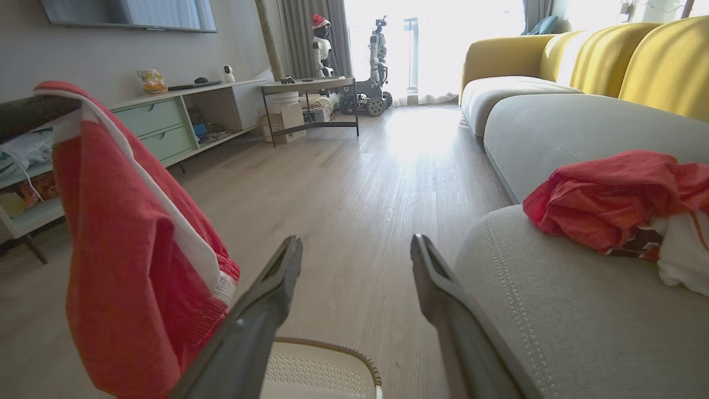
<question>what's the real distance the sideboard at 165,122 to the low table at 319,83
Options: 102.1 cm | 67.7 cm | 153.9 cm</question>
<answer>102.1 cm</answer>
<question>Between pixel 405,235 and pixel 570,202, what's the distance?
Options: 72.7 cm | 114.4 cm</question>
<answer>72.7 cm</answer>
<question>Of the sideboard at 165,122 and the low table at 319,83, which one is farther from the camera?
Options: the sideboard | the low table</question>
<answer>the low table</answer>
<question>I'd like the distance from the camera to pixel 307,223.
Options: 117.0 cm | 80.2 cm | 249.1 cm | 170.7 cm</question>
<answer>117.0 cm</answer>
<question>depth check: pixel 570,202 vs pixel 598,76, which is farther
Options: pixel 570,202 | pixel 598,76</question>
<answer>pixel 598,76</answer>
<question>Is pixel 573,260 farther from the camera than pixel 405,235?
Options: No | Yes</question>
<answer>No</answer>
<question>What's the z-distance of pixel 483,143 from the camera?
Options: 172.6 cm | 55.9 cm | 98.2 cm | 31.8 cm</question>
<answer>172.6 cm</answer>
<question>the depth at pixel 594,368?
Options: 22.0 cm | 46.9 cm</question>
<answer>22.0 cm</answer>
